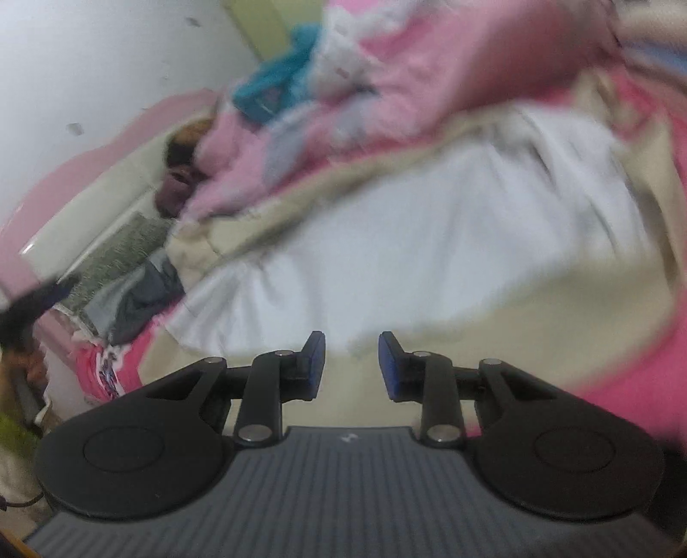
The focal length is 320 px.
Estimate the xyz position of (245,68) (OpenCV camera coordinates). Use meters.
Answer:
(-0.758, -1.463, 1.926)

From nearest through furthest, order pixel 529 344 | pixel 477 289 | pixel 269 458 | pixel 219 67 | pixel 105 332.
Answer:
pixel 269 458, pixel 529 344, pixel 477 289, pixel 105 332, pixel 219 67

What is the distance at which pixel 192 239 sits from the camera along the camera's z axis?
59.2cm

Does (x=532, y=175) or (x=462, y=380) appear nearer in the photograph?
(x=462, y=380)

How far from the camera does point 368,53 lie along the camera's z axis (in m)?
0.72

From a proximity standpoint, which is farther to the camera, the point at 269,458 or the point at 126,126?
the point at 126,126

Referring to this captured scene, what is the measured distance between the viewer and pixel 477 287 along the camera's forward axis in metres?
0.26

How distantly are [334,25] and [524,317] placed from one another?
36.07 inches

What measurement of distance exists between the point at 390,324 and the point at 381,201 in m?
0.25

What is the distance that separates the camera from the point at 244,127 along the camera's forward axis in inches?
40.50

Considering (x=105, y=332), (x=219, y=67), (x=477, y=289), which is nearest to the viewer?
(x=477, y=289)

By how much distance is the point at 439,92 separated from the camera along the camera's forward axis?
1.810 feet

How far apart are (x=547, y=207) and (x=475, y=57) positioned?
395 millimetres

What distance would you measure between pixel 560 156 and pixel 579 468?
35.3 cm

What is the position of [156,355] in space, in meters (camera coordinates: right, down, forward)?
(-0.301, 0.136, 0.424)

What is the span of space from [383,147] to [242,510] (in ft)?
2.39

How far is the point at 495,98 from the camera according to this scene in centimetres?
54.7

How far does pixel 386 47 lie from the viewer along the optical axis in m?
0.69

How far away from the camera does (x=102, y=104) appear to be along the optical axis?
3.337 ft

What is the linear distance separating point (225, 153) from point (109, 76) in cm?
91.7

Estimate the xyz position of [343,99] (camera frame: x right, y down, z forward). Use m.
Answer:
(-0.018, -0.494, 0.845)

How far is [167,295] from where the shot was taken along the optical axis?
1.972 feet

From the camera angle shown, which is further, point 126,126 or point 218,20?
point 218,20
